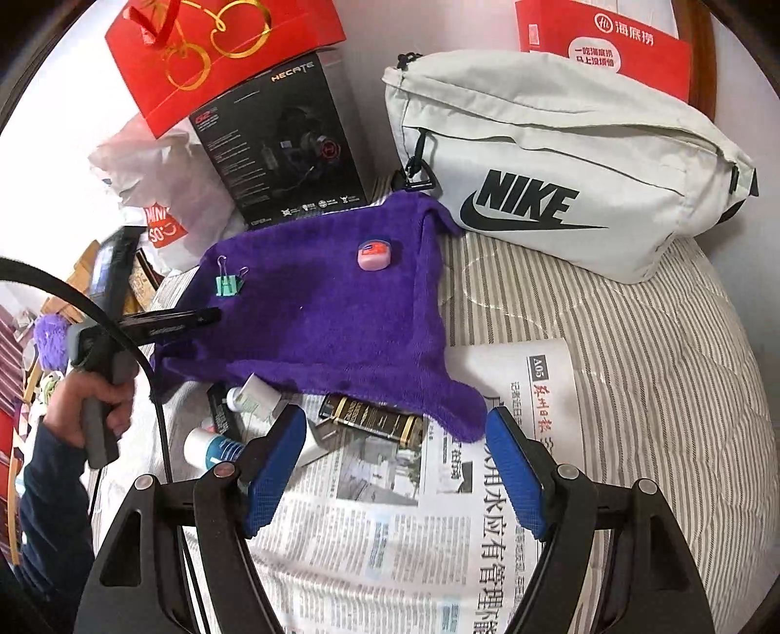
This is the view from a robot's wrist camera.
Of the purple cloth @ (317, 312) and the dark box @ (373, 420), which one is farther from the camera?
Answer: purple cloth
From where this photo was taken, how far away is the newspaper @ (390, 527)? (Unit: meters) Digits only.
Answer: 0.172
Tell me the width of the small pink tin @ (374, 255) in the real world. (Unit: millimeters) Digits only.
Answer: 35
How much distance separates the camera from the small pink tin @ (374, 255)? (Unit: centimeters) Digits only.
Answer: 29.5
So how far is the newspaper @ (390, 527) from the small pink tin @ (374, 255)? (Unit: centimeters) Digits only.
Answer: 24.3
